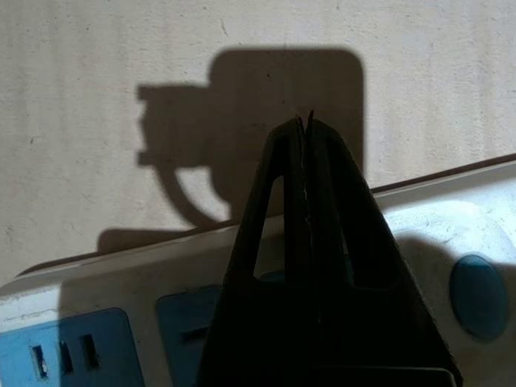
Prompt: Quick check: the round button at (478, 288) wider than 2.5 centimetres?
Response: No.

Prompt: how big is the round button at (478, 288) lengthwise
Measure in cm. No need to be exact. Spell it out.
Response: Two centimetres.

Prompt: What's the distance to the round button at (478, 288) from the camera position in cm? No need to be exact. Spell it out.
Response: Eleven centimetres.

Prompt: What's the distance from my viewpoint to the power strip at (511, 239) in cm? No need to be exact. Spell it out.
Response: Eleven centimetres.

